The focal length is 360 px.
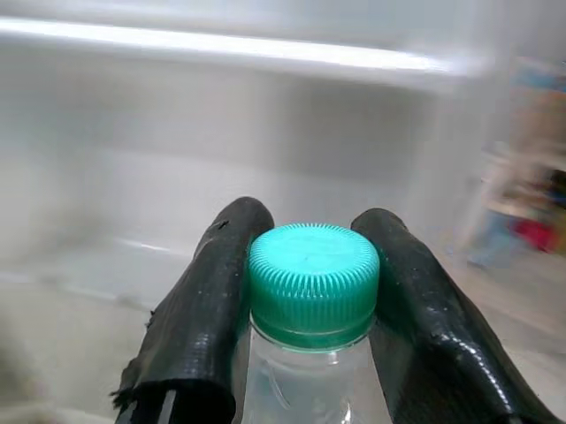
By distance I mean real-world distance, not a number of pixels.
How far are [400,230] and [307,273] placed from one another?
0.092 feet

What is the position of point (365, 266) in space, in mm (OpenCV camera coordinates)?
(17, 12, 72)

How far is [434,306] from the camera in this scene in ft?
0.20

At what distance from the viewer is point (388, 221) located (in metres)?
0.09

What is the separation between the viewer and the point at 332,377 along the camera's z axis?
0.08m

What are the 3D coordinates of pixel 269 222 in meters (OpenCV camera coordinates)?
(-0.004, 0.004, 0.097)

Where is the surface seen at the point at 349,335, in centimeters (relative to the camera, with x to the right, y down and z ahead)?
(1.4, 2.6, 7.3)

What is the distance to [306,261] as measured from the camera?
7.4cm

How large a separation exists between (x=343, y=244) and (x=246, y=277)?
0.076 ft

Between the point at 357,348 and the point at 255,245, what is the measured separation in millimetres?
32

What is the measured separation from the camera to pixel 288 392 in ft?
0.28

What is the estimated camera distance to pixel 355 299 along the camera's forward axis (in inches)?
2.75

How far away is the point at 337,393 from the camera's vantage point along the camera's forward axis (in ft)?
0.28

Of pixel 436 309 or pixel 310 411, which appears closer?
pixel 436 309

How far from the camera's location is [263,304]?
0.07 meters

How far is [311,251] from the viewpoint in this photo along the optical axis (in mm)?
77
